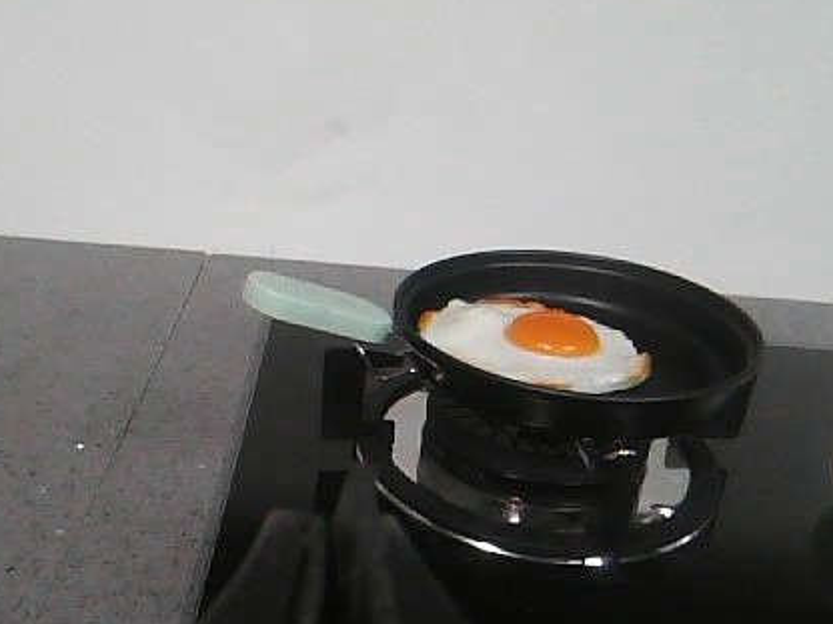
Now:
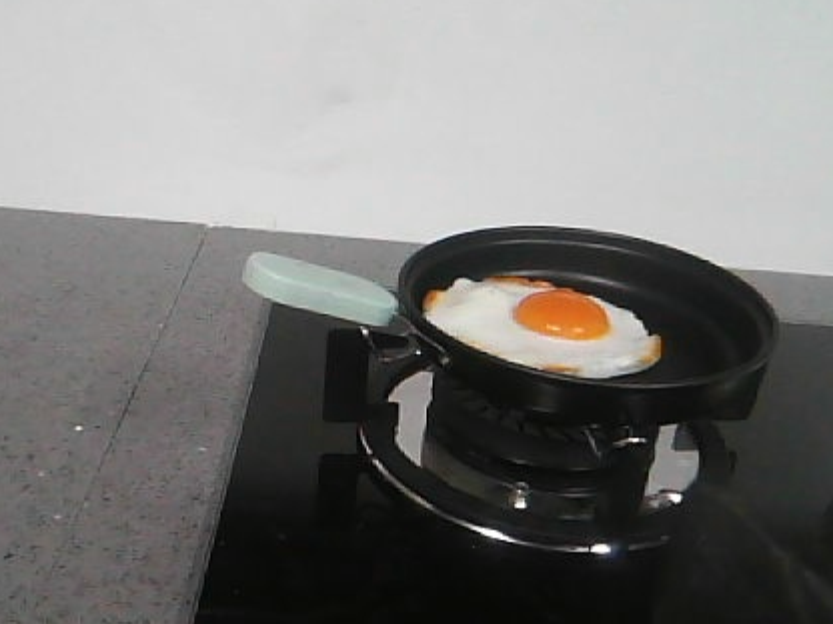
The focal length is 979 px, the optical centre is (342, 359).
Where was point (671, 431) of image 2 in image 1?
[663, 447]
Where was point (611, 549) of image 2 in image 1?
[604, 561]
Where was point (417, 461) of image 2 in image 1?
[413, 477]
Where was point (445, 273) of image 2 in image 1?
[439, 294]
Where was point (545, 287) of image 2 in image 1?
[537, 307]
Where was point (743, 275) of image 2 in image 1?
[730, 298]
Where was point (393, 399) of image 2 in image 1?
[389, 417]
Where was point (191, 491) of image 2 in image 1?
[190, 506]
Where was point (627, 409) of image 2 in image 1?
[618, 422]
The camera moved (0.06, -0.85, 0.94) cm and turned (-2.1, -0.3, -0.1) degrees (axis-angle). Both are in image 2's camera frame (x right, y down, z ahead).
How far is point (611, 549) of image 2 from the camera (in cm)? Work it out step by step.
In image 1: (604, 561)
Lens distortion: small
Corrected for the turn = (604, 561) rotated by (2.1, 0.3, 0.1) degrees = (607, 525)
Disparity in y = 525 - 549 = -24 px
Pixels from centre = 525 - 359 = 166 px
Depth = (focal length * move down - pixels from centre * move ahead) / disparity = (979 * (-0.85) - 166 * 0.94) / (-24) = (-832.15 - 156.04) / (-24) = -988.19 / (-24) = 41.2 cm
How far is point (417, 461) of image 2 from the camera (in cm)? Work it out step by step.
In image 1: (413, 477)
Lens distortion: small
Corrected for the turn = (413, 477) rotated by (2.1, 0.3, 0.1) degrees = (418, 441)
Disparity in y = 441 - 461 = -20 px
Pixels from centre = 441 - 359 = 82 px
Depth = (focal length * move down - pixels from centre * move ahead) / disparity = (979 * (-0.85) - 82 * 0.94) / (-20) = (-832.15 - 77.08) / (-20) = -909.23 / (-20) = 45.5 cm
